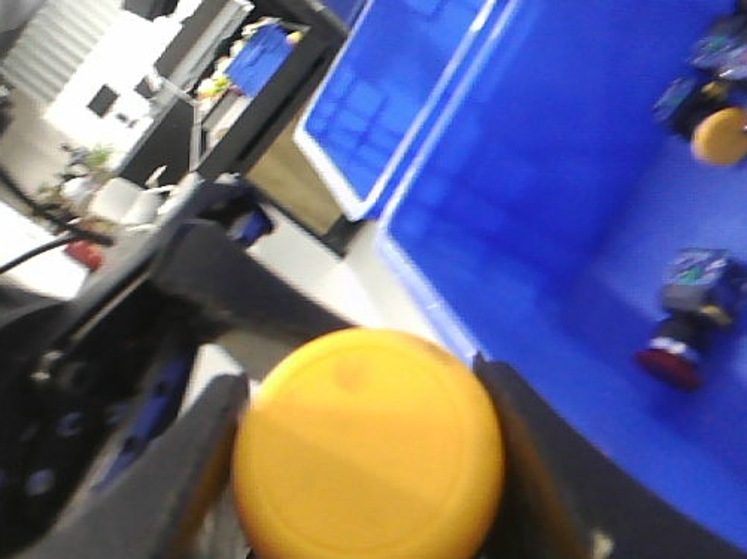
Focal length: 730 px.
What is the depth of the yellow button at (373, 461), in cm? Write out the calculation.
Physical size: about 3.5 cm
Opposite edges: (231, 461), (504, 461)
Size in pixels = 504 - 231 = 273 px
Distance from the camera = focal length * physical size / size in pixels = 730 * 3.5 / 273 = 9.4 cm
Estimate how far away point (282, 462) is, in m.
0.095
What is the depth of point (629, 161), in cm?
55.6
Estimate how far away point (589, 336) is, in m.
0.512
